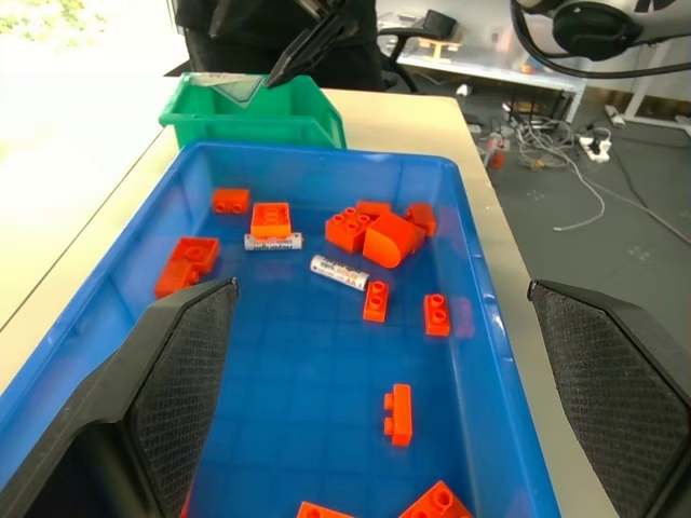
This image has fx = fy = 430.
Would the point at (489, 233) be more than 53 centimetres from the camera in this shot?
No.
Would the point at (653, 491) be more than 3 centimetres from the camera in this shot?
Yes.
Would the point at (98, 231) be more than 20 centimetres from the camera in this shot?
Yes.
